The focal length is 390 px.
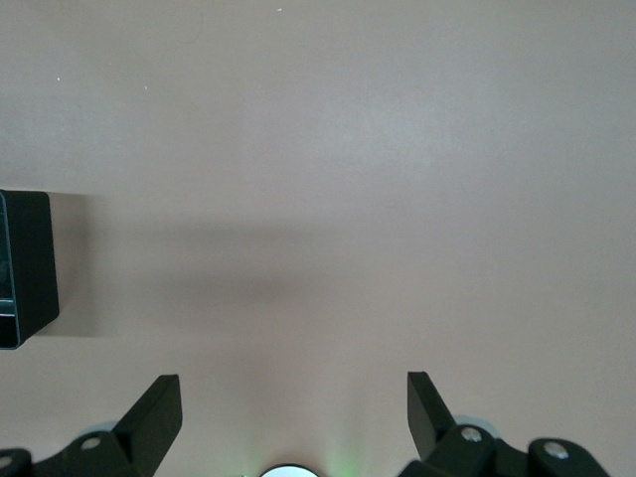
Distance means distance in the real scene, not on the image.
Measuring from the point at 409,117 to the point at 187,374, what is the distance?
0.583 metres

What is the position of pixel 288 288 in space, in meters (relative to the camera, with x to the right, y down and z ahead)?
(-0.054, 0.083, 0.657)

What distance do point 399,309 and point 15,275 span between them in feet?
1.934

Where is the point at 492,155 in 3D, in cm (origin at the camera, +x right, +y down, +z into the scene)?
(27.4, -13.5, 61.0)

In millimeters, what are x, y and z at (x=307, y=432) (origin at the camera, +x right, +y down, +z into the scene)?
(-24, 355, 704)

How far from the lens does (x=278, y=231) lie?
63.9cm

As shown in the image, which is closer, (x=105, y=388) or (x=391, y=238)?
(x=391, y=238)

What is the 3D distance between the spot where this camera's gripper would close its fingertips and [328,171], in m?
0.488

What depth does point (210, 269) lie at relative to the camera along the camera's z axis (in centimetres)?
65.4

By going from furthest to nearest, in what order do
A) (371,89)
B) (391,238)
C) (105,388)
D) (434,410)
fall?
(105,388)
(391,238)
(371,89)
(434,410)

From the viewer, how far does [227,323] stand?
2.199ft

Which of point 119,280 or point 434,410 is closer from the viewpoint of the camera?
point 434,410

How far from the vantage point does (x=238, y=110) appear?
60.7cm

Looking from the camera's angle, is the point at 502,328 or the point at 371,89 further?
the point at 502,328

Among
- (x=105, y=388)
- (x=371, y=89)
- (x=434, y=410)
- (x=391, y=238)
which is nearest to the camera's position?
(x=434, y=410)

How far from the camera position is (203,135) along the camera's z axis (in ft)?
2.019

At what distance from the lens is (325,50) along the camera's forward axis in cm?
58.8

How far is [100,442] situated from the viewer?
0.340 feet

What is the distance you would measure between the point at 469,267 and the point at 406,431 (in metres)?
0.323

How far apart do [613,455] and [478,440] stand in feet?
2.776

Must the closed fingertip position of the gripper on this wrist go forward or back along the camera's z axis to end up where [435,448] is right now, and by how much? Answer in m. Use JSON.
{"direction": "back", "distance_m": 0.058}

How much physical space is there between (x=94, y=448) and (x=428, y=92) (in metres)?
0.615

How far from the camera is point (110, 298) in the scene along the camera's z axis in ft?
2.189

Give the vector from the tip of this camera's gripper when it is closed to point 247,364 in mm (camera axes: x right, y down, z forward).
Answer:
(-118, 161, 519)

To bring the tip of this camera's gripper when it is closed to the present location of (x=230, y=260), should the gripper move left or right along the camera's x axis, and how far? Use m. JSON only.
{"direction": "left", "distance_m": 0.142}

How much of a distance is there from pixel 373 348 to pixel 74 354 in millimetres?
537

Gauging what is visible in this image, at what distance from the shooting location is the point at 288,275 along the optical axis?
2.140 ft
